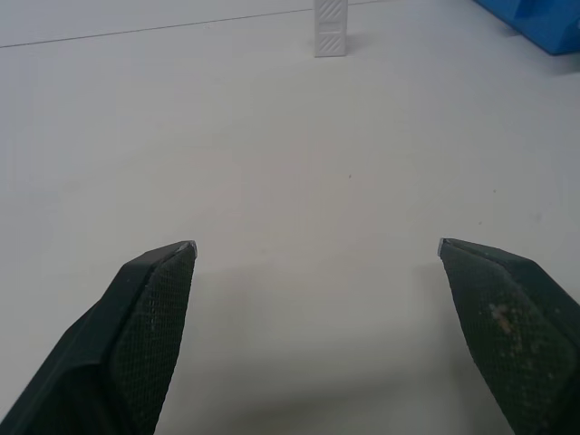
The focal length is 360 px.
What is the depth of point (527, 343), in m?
0.063
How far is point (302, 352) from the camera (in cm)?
10.1
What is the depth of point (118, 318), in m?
0.061
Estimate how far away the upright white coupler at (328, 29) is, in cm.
21.4
